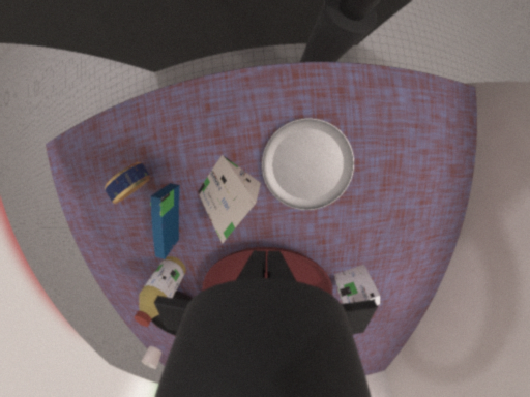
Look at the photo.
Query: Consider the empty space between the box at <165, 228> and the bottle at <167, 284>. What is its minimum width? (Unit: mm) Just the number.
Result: 51
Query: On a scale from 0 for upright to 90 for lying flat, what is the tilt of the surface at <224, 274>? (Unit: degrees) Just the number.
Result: 89
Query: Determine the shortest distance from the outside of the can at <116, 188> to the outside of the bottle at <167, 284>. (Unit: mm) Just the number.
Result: 156
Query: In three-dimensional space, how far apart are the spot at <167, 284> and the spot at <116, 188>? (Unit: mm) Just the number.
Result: 200
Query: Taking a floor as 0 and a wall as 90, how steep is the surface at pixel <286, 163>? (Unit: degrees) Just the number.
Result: 0
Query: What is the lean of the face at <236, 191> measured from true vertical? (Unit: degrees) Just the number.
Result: 42
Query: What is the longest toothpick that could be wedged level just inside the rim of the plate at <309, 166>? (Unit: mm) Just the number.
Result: 146
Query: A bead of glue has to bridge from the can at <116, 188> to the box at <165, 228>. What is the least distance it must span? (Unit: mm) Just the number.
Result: 31
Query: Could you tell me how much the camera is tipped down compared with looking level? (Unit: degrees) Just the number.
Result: 69
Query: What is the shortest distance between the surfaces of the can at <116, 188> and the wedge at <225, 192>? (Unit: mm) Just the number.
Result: 92
